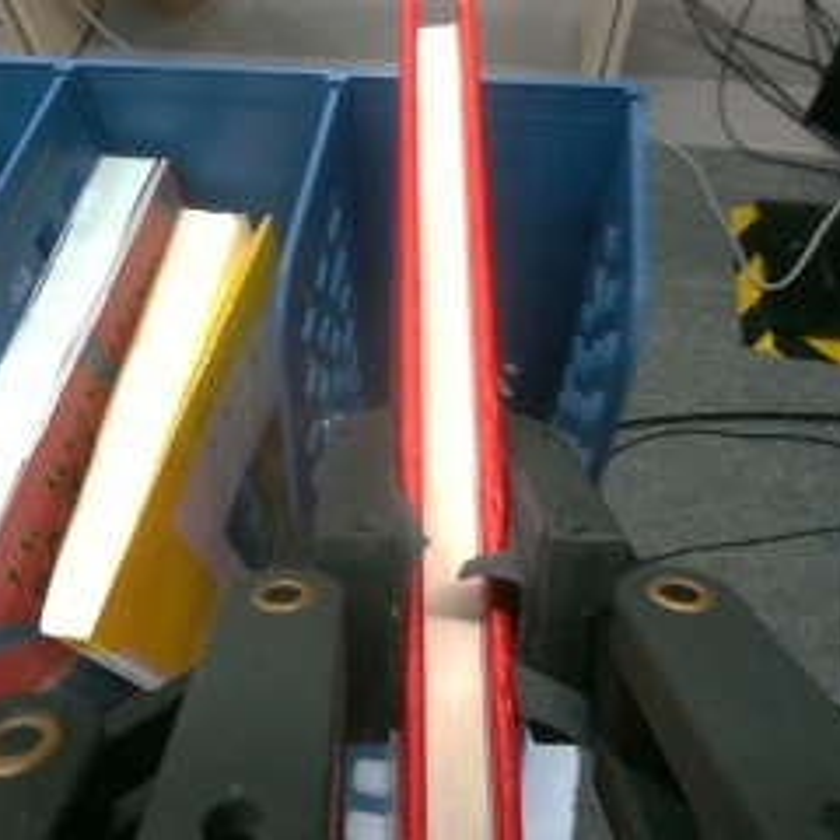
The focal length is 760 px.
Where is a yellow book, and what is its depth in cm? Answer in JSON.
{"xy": [155, 551], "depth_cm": 21.8}
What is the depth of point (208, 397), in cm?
23.6
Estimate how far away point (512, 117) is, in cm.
22.0
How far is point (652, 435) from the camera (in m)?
1.16
